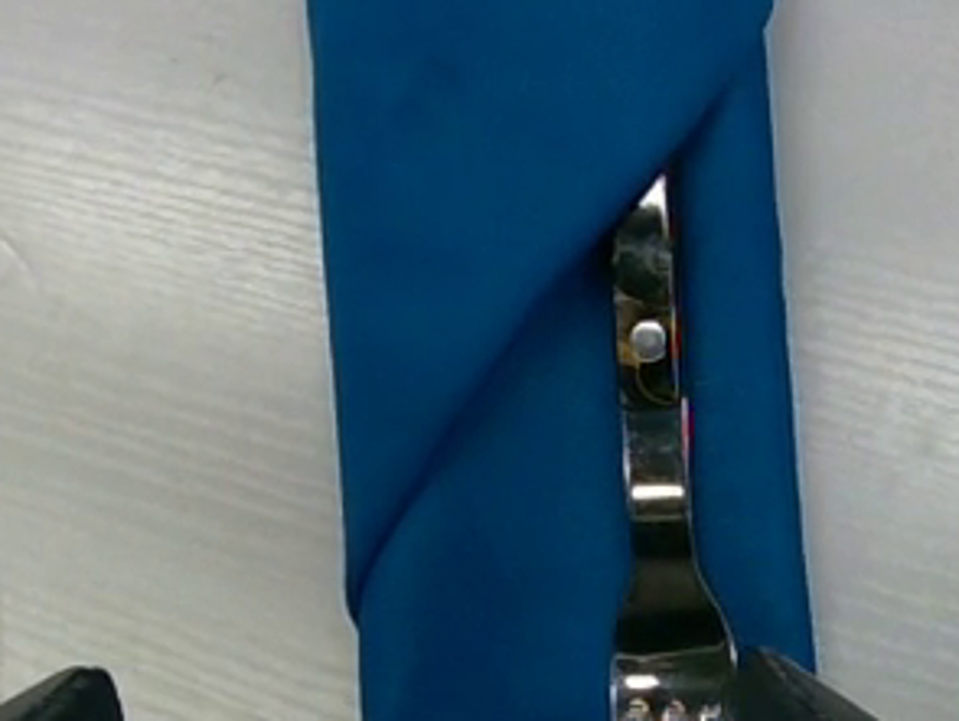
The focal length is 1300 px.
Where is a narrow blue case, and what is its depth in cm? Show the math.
Location: (526, 223)
Edge pixels: (334, 380), (786, 354)
Size in pixels = sqrt((786 - 334)^2 + (380 - 354)^2) = 453 px
True size ≈ 8.3 cm
Distance from the camera = focal length * true size / size in pixels = 1300 * 8.3 / 453 = 23.8 cm
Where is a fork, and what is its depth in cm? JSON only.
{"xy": [663, 716], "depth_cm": 23.8}
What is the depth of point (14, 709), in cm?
12.6
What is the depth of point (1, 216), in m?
0.271
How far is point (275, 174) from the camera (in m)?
0.261
